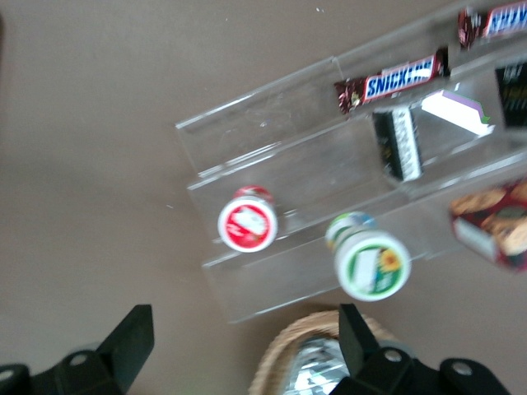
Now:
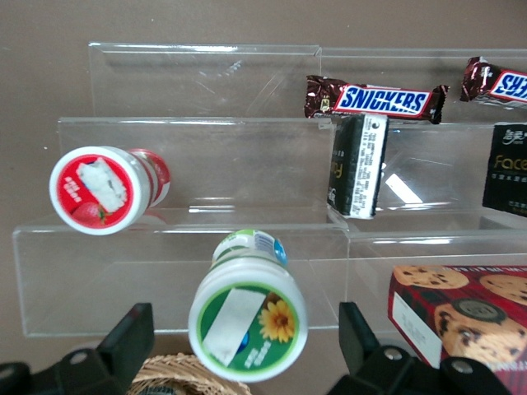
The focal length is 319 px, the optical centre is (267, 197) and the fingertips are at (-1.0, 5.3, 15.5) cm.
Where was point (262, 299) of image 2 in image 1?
[376, 253]
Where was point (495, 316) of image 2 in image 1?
[522, 212]
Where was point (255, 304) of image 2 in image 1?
[373, 256]
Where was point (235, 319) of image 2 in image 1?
[365, 268]
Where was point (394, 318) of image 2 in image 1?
[458, 238]
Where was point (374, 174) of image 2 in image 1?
[412, 146]
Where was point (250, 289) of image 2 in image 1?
[368, 249]
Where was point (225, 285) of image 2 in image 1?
[353, 252]
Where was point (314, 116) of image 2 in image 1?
[350, 111]
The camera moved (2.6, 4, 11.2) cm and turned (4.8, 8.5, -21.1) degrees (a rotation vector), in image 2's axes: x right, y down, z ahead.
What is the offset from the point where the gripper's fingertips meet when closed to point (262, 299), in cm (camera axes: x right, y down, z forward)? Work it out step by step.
Match in image 1: (376, 253)
Lens distortion: small
With the camera's turn undone = (376, 253) rotated by (-4.8, -8.5, 21.1) degrees = (297, 305)
Parallax in x = 297 − 262 = 35 px
Pixels from centre = 297 − 267 = 30 px
Depth = (focal length × move right − pixels from centre × move ahead) ÷ parallax = (319 × 2.6 − 30 × 11.2) ÷ 35 = (829.4 − 336) ÷ 35 = 493.4 ÷ 35 = 14.1 cm
Right of the camera = (x − centre x) × depth ÷ focal length = (262 − 267) × 14.1 ÷ 319 = -0.2 cm
Down from the camera = (y − centre y) × depth ÷ focal length = (299 − 197) × 14.1 ÷ 319 = 4.5 cm
Offset = (right, down, depth) − fingertips = (-0.2, 4.5, 14.1) − (-1.0, 5.3, 15.5) = (0.8, -0.8, -1.4) cm
If I closed now, would that point be between the fingertips? yes
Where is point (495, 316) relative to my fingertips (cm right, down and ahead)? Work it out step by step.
Match in image 1: (522, 212)
Lens distortion: small
With the camera's turn undone = (522, 212) rotated by (-4.8, -8.5, 21.1) degrees = (432, 312)
Parallax in x = 432 − 495 = -63 px
Pixels from centre = 432 − 267 = 165 px
Depth = (focal length × move right − pixels from centre × move ahead) ÷ parallax = (319 × 2.6 − 165 × 11.2) ÷ (-63) = (829.4 − 1848) ÷ (-63) = -1018.6 ÷ (-63) = 16.2 cm
Right of the camera ≈ 11.8 cm
Down from the camera ≈ 6.1 cm
Offset = (right, down, depth) − fingertips = (11.8, 6.1, 16.2) − (-1.0, 5.3, 15.5) = (12.8, 0.8, 0.7) cm
If I closed now, would that point be between the fingertips? no
